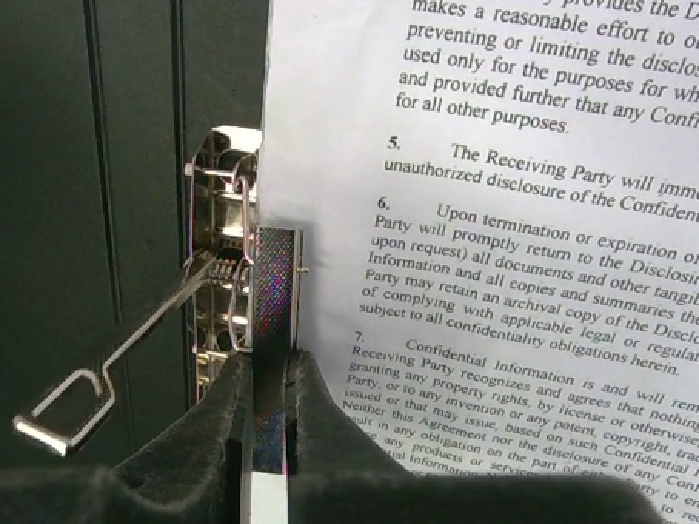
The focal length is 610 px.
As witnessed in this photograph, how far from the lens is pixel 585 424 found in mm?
146

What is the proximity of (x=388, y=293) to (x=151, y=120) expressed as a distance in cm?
6.6

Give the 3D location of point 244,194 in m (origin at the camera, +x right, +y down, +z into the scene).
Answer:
(-0.024, -0.015, 0.134)

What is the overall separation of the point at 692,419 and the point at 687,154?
6.3cm

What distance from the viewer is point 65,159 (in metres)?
0.141

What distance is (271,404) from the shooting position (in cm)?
14.4

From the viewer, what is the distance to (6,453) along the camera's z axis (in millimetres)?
195

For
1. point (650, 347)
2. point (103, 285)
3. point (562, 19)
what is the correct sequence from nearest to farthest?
1. point (562, 19)
2. point (650, 347)
3. point (103, 285)

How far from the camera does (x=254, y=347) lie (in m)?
0.140

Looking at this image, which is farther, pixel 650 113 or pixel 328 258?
pixel 328 258

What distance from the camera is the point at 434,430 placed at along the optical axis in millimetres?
154

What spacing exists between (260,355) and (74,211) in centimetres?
6.0

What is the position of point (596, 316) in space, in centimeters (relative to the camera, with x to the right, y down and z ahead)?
(5.3, 1.2, 13.4)

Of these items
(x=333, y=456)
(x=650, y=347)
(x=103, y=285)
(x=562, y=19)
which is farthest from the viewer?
(x=103, y=285)

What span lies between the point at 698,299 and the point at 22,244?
162 mm

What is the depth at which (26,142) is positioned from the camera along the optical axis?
14.1cm

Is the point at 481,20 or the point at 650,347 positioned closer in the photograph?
the point at 481,20

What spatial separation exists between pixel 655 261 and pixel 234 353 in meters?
0.096

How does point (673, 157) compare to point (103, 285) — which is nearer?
point (673, 157)

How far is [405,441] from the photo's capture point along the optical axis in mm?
157

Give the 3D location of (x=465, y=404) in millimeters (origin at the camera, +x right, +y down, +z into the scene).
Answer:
(28, 35, 148)

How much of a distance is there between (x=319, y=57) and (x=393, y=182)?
0.029 meters

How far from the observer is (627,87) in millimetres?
112
